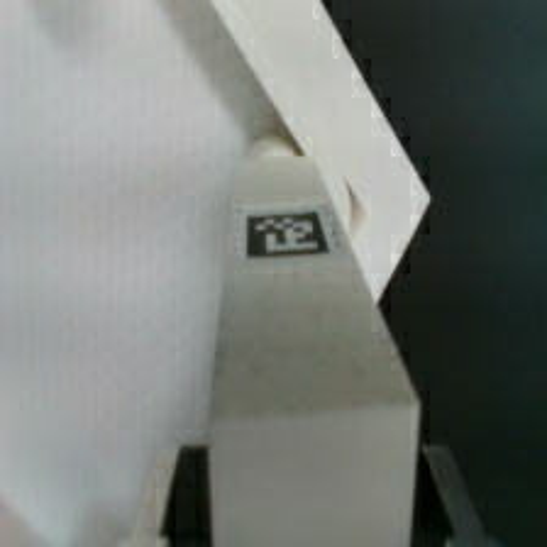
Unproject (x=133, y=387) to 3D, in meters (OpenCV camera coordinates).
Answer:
(-0.072, 0.033, 0.192)

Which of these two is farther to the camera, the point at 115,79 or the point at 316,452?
the point at 115,79

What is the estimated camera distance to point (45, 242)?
0.17 meters

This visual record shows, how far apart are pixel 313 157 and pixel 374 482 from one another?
3.94 inches

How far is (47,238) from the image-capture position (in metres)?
0.17

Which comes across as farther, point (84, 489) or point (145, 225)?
point (84, 489)

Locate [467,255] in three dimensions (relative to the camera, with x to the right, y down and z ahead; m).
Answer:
(0.098, -0.004, 0.200)

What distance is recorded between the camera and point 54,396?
18.9cm

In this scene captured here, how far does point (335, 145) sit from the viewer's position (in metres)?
0.15

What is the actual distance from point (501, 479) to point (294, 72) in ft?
0.62

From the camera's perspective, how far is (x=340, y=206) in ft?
0.52

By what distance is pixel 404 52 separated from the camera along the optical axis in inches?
6.99

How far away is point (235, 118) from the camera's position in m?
0.17

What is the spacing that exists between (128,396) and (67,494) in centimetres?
4.5

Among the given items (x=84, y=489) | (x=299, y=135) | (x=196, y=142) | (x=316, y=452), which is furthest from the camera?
(x=84, y=489)

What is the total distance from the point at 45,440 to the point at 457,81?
0.22m

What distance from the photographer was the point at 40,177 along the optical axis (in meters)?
0.17

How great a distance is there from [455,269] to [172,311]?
145mm

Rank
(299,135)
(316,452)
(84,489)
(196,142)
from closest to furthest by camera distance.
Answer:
(316,452), (299,135), (196,142), (84,489)

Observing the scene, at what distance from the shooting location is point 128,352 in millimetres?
189

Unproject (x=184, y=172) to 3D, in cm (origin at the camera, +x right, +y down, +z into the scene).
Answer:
(-4.2, -2.5, 17.5)

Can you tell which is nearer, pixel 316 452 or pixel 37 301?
pixel 316 452
